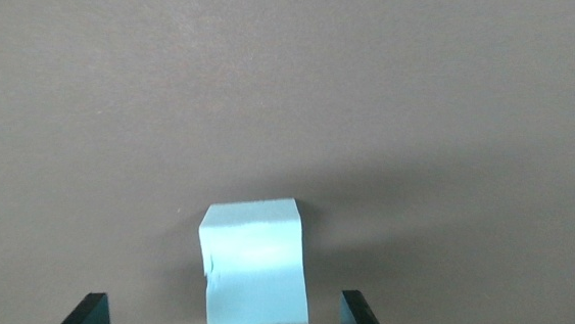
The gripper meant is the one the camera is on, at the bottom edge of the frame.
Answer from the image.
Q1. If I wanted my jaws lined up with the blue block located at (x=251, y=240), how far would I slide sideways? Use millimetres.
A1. right by 10

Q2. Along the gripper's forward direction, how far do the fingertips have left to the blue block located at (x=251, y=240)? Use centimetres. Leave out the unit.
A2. 4.7

